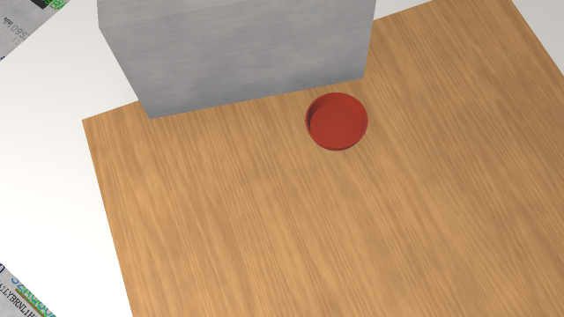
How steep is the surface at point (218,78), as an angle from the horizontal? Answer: 90°
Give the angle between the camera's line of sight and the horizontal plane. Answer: 66°
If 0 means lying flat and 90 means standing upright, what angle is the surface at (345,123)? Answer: 0°
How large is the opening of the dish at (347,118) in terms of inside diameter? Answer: 2.1in
